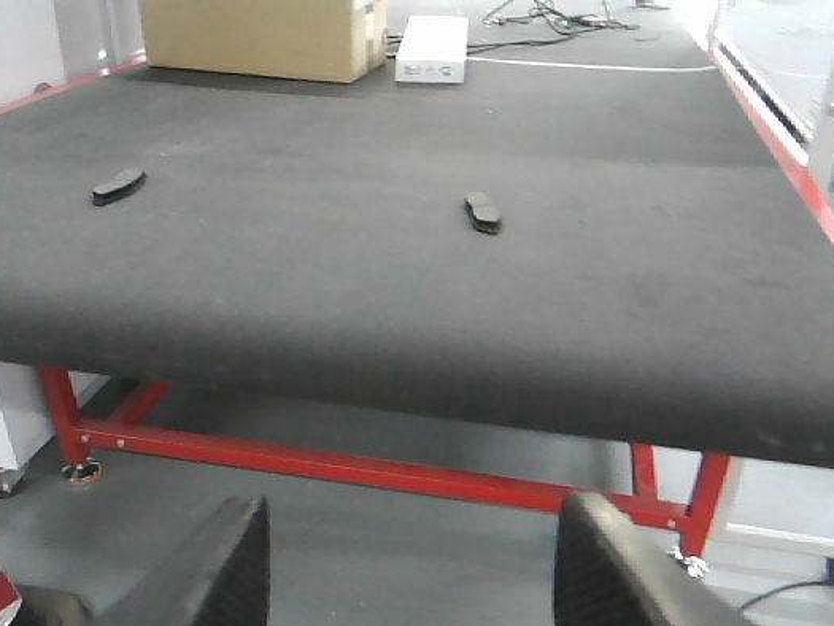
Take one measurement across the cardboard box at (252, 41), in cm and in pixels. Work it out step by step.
True size ≈ 49.3 cm
Endpoints: (145, 41), (385, 41)
Size in pixels = 385 − 145 = 240 px
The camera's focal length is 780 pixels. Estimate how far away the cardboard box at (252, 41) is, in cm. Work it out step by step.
Distance = focal length × true size ÷ size in pixels = 780 × 49.3 ÷ 240 = 160.2 cm
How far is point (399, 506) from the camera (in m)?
1.691
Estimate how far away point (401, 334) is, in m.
0.721
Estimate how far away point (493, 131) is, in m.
1.288
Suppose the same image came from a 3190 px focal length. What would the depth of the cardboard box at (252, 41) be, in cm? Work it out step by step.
Distance = focal length × true size ÷ size in pixels = 3190 × 49.3 ÷ 240 = 655.3 cm
